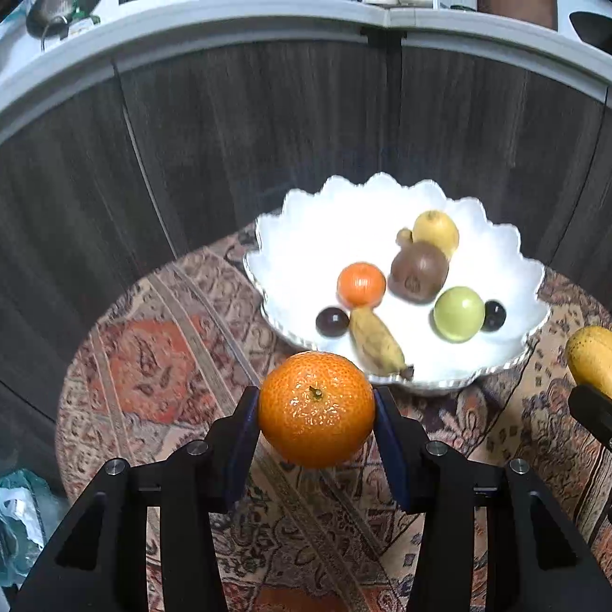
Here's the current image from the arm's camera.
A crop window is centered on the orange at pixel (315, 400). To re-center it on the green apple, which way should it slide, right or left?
right
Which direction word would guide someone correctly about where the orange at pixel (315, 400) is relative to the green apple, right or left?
left
